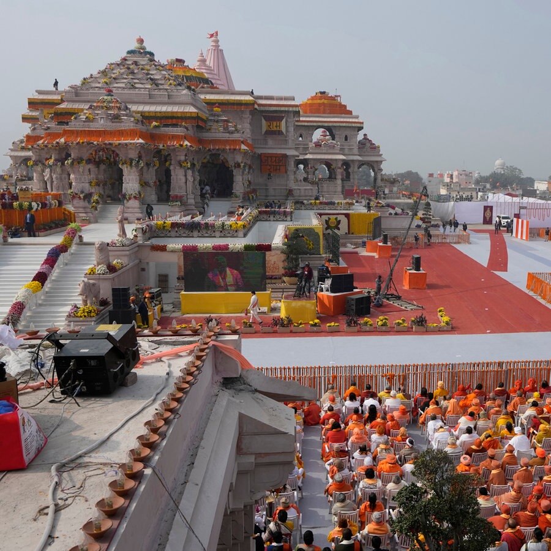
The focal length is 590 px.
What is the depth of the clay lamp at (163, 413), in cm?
506.8
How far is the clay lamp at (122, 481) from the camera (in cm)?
398.6
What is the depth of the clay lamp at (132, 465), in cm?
418.0
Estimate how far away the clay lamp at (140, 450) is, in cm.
439.8
